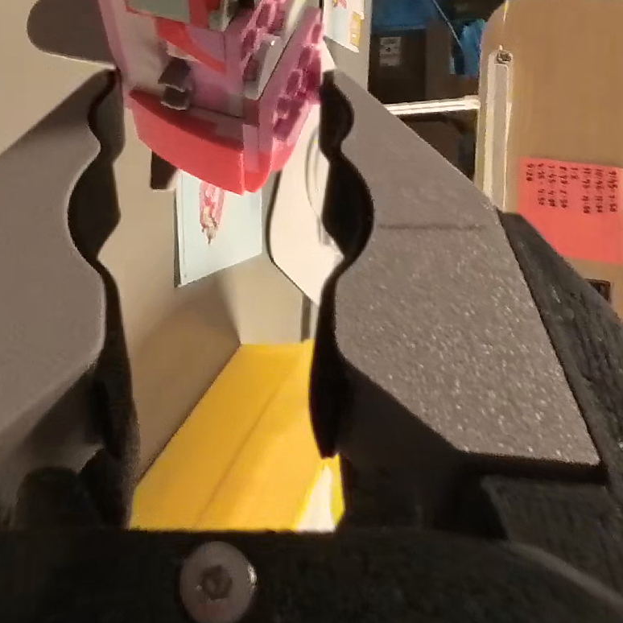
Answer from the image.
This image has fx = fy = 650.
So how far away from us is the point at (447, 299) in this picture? 85 millimeters or so.
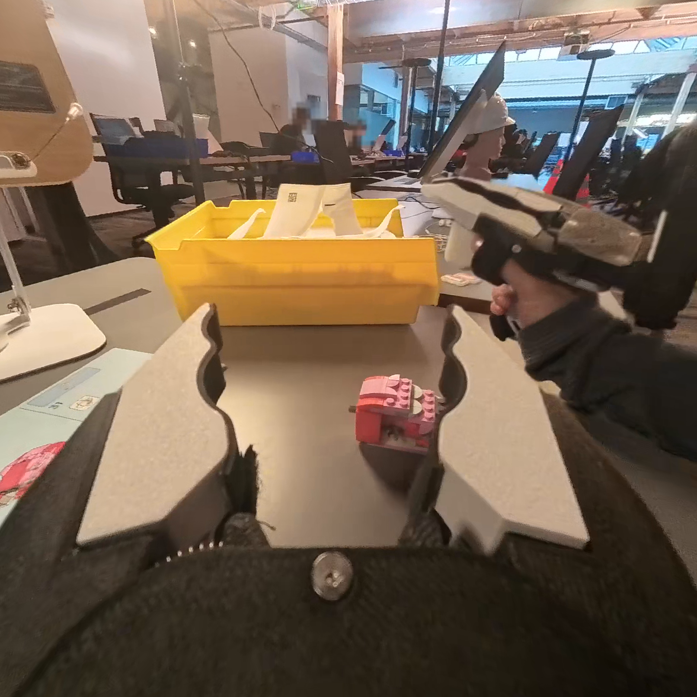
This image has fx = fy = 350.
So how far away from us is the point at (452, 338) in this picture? 123 millimeters or so.
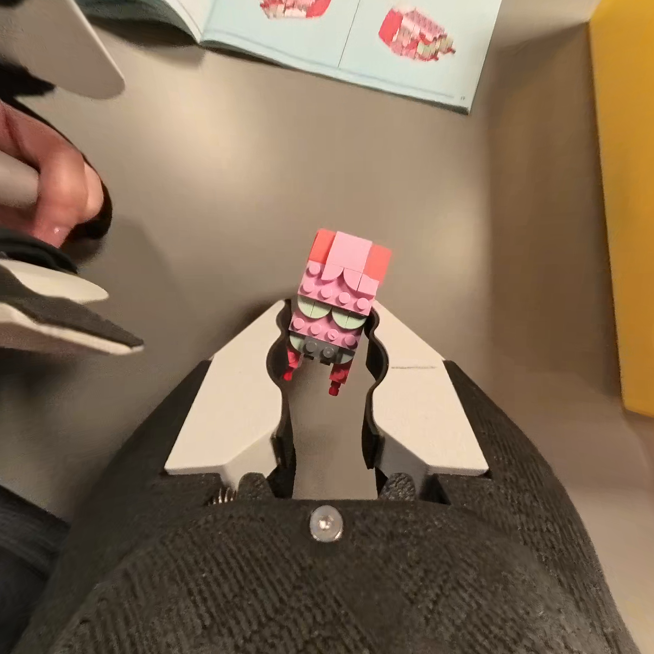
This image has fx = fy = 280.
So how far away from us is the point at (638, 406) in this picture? 158 millimeters or so.
